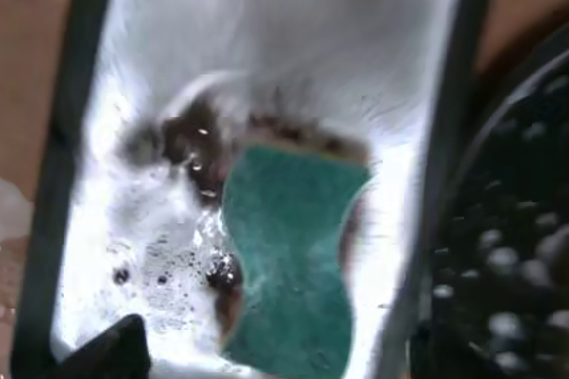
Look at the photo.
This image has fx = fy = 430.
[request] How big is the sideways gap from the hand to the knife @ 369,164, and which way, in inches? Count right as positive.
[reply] not in view
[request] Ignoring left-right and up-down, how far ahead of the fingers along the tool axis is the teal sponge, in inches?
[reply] 4
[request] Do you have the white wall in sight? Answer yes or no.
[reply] no
